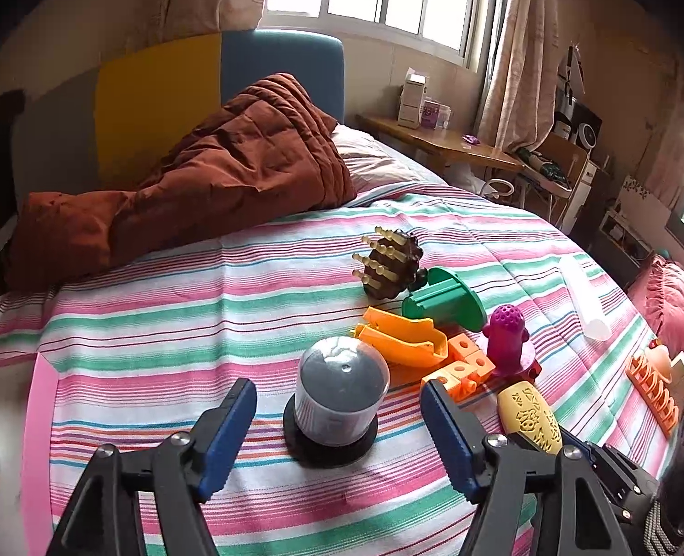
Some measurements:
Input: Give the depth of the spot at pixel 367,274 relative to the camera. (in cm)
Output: The estimated depth of the spot at pixel 367,274 from the camera is 23.8 centimeters.
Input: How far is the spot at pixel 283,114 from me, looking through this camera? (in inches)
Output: Seen from the camera, the spot at pixel 283,114 lies at a depth of 14.6 inches.
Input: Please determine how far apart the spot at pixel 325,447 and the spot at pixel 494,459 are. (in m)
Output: The actual distance between the spot at pixel 325,447 and the spot at pixel 494,459 is close to 0.097 meters.
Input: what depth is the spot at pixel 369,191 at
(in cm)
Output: The distance from the camera to the spot at pixel 369,191 is 42.3 centimeters.
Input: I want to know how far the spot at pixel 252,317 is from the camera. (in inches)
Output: In camera coordinates, the spot at pixel 252,317 has a depth of 8.4 inches.
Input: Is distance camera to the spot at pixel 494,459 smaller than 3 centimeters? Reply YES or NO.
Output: NO.
